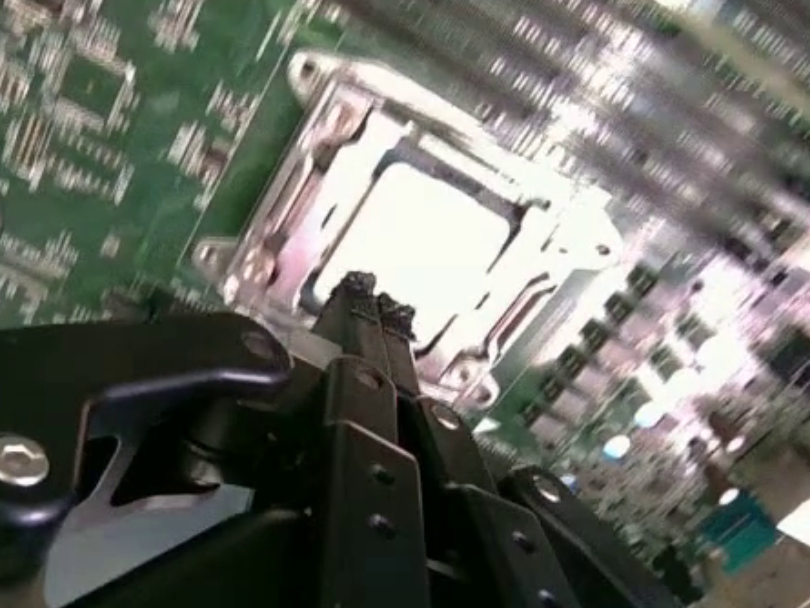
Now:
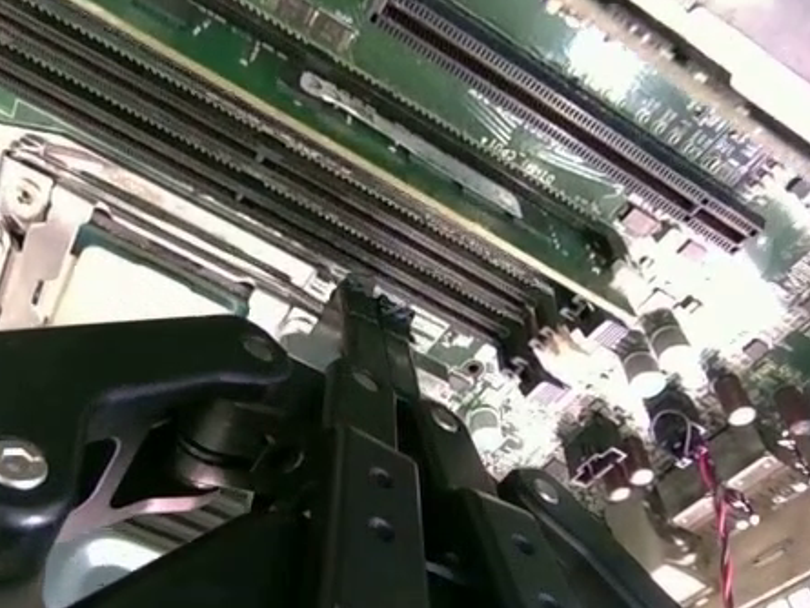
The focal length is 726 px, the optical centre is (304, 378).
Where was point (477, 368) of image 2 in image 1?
[700, 286]
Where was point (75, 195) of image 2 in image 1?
[388, 118]
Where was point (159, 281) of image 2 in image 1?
[452, 197]
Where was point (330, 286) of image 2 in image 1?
[591, 205]
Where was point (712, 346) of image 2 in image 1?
out of view
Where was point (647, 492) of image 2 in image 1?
out of view
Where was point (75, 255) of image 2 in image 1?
[376, 176]
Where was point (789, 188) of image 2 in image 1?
out of view
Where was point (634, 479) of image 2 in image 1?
out of view
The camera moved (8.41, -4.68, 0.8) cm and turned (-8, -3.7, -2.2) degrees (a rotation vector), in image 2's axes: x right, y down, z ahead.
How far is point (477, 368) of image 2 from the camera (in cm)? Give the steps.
Match in image 1: (700, 286)
Lens distortion: small
Without the rotation = (700, 286) rotated by (8, 3.7, 2.2) degrees = (781, 192)
Parallax in x = 781 - 477 = 304 px
Pixels from centre = 781 - 304 = 477 px
Depth = (focal length · move right - pixels from centre · move ahead) / parallax = (726 · 8.41 - 477 · 0.8) / 304 = (6105.66 - 381.6) / 304 = 5724.06 / 304 = 18.8 cm
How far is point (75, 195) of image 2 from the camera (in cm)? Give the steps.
Match in image 1: (388, 118)
Lens distortion: small
Without the rotation = (388, 118) rotated by (8, 3.7, 2.2) degrees = (456, -2)
Parallax in x = 456 - 75 = 381 px
Pixels from centre = 456 - 304 = 152 px
Depth = (focal length · move right - pixels from centre · move ahead) / parallax = (726 · 8.41 - 152 · 0.8) / 381 = (6105.66 - 121.6) / 381 = 5984.06 / 381 = 15.7 cm
